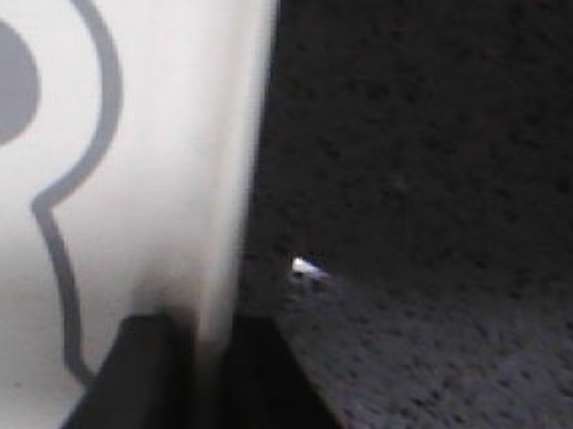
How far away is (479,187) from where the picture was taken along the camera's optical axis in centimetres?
19.0

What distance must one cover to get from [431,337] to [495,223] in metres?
0.025

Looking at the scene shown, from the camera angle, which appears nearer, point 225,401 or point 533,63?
point 225,401

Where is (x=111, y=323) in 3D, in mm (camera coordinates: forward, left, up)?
(118, 21, -13)

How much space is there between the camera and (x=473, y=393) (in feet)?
0.649

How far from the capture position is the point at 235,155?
0.117 metres

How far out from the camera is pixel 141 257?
115 millimetres

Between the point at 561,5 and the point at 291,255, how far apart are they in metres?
0.068

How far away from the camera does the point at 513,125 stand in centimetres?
18.7

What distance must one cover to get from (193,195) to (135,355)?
0.020 meters

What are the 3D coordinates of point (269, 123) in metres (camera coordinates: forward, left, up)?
(0.191, 0.003, 0.018)

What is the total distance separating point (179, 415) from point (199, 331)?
0.40 inches

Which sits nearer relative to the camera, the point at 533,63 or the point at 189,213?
the point at 189,213

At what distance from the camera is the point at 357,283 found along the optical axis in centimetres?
19.6

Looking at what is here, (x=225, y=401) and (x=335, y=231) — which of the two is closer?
(x=225, y=401)

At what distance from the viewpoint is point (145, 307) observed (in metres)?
0.118

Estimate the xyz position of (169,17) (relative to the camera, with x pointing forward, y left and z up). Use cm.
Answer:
(10.7, 1.3, 2.2)

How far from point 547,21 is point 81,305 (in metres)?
0.108

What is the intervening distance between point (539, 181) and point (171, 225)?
0.315 ft

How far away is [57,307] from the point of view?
0.117 metres

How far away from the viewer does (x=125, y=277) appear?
116 millimetres
